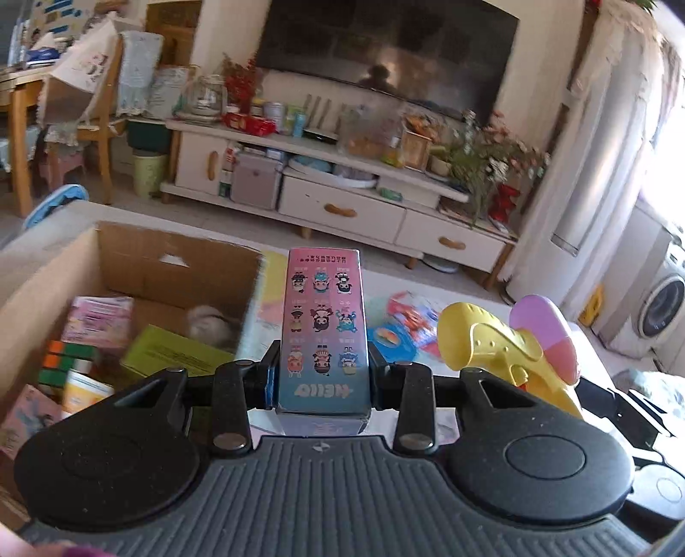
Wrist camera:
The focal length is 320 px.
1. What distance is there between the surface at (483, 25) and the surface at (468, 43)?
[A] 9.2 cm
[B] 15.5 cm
B
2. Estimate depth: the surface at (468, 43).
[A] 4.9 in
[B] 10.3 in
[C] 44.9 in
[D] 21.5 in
C
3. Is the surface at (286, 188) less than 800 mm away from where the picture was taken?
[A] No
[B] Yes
A
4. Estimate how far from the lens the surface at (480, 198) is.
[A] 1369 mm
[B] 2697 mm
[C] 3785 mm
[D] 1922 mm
A
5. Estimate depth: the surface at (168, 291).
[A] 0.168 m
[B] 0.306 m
B
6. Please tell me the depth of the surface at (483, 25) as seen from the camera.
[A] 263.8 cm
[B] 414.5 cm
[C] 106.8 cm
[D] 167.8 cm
C
